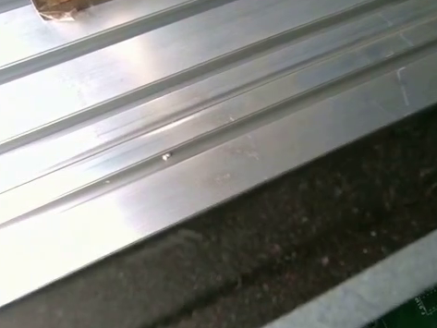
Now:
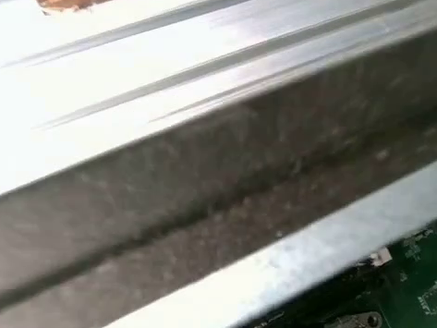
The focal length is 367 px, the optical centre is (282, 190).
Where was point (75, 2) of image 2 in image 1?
[73, 5]
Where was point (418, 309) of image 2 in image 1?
[415, 310]
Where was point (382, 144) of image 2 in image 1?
[324, 252]
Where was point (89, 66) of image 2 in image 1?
[89, 70]
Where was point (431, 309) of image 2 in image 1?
[428, 310]
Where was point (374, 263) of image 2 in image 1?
hidden
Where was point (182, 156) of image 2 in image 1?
[133, 280]
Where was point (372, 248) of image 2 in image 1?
out of view
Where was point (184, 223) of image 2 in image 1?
out of view
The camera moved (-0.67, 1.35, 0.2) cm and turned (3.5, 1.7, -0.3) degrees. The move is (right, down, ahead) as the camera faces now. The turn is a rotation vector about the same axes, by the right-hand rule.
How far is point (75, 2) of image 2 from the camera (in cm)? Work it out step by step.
In image 1: (73, 5)
Lens distortion: small
Corrected for the turn = (73, 5) rotated by (-3.5, -1.7, 0.3) degrees = (65, 28)
Shift in y = 28 − 2 = 26 px
Pixels from centre = 28 − 190 = -162 px
Depth = (focal length × move down − pixels from centre × move ahead) / shift = (367 × 1.35 − (-162) × 0.2) / 26 = (495.45 − (-32.4)) / 26 = 527.85 / 26 = 20.3 cm
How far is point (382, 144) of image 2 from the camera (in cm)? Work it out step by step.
In image 1: (324, 252)
Lens distortion: small
Corrected for the turn = (324, 252) rotated by (-3.5, -1.7, 0.3) degrees = (313, 275)
Shift in y = 275 − 144 = 131 px
Pixels from centre = 275 − 190 = 85 px
Depth = (focal length × move down − pixels from centre × move ahead) / shift = (367 × 1.35 − 85 × 0.2) / 131 = (495.45 − 17) / 131 = 478.45 / 131 = 3.7 cm
